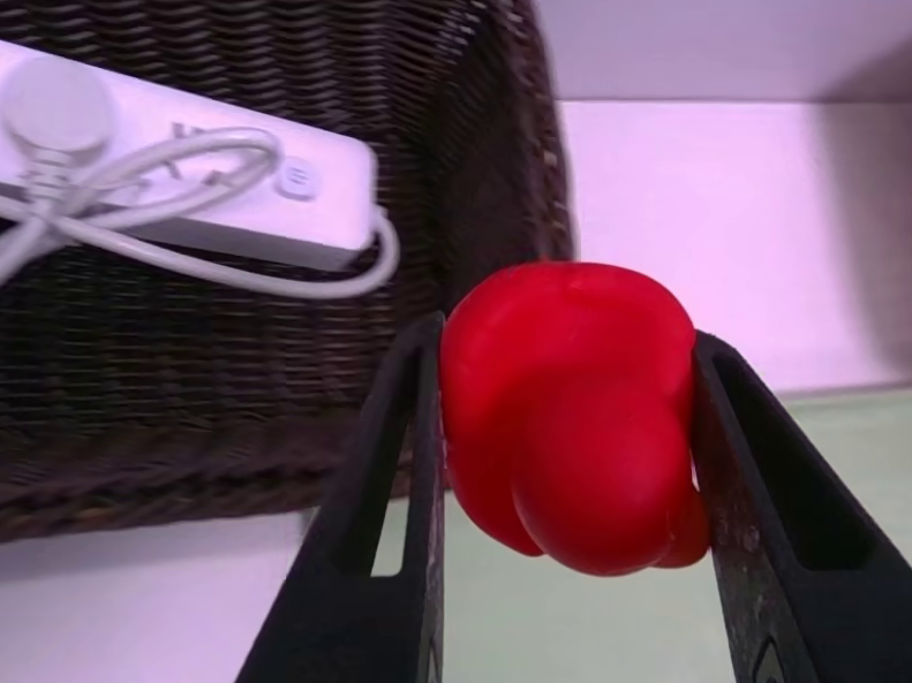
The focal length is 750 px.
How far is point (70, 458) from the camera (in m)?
0.241
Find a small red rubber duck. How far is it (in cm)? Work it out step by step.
Pixel: (571, 334)
Edge pixels: (562, 262), (581, 571)
Size in pixels = sqrt((581 - 562)**2 + (571 - 262)**2) = 310 px
Real size ~ 4.5 cm
Depth = focal length * real size / size in pixels = 750 * 4.5 / 310 = 10.9 cm
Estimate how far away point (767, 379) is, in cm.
35.9
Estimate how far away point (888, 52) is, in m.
0.371
